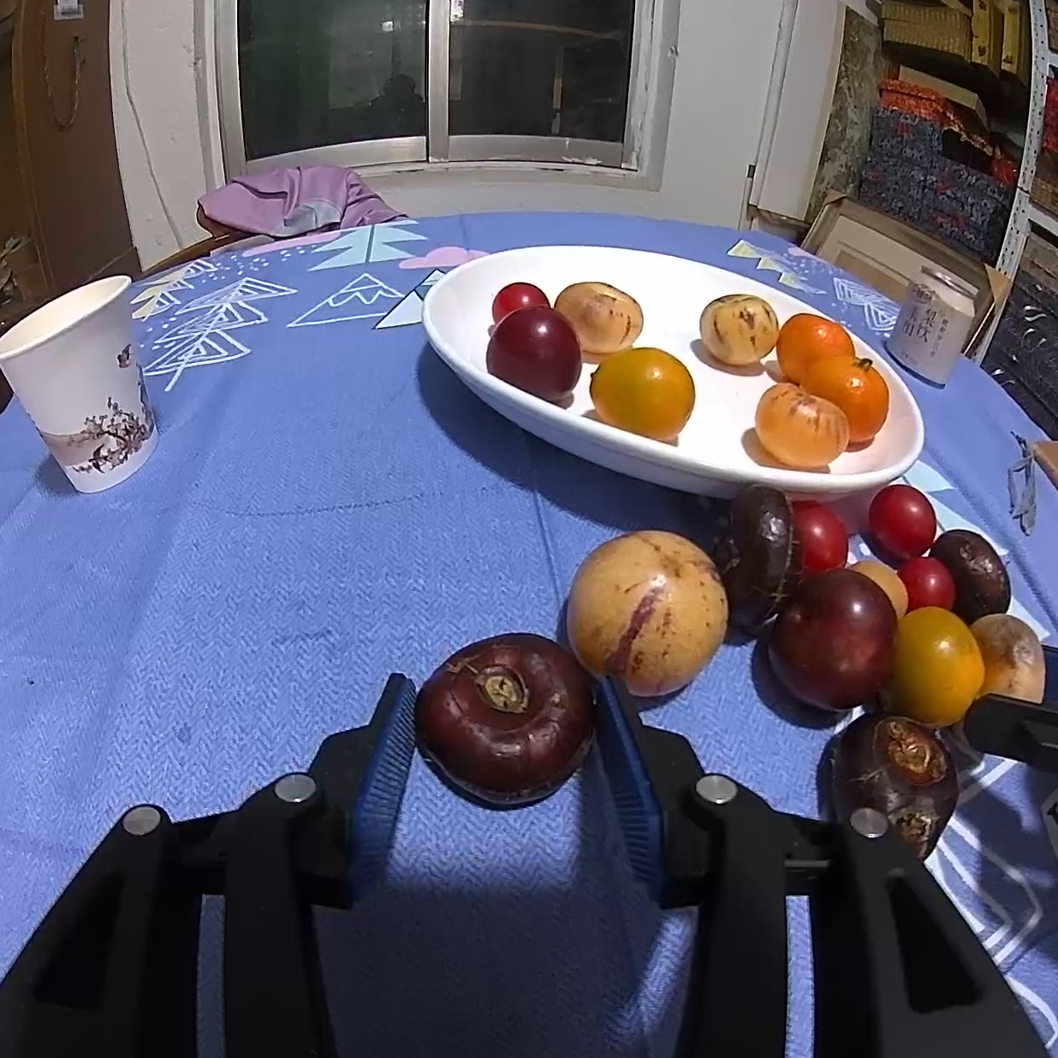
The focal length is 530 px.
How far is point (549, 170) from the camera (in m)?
1.07
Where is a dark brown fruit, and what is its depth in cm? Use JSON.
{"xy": [889, 763], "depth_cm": 10.0}
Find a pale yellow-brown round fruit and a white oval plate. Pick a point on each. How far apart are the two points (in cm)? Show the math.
Pale yellow-brown round fruit: pixel (647, 612), depth ≈ 11.9 cm
White oval plate: pixel (466, 318), depth ≈ 24.3 cm
Difference across the image ≈ 14.2 cm
Depth difference = 24.3 - 11.9 = 12.4 cm
Straight-line distance = sqrt(difference across the image^2 + depth difference^2) = sqrt(14.2^2 + 12.4^2) = 18.9 cm
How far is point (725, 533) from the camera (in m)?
0.14
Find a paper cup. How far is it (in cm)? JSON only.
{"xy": [72, 369], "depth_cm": 14.5}
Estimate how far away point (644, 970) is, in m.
0.09
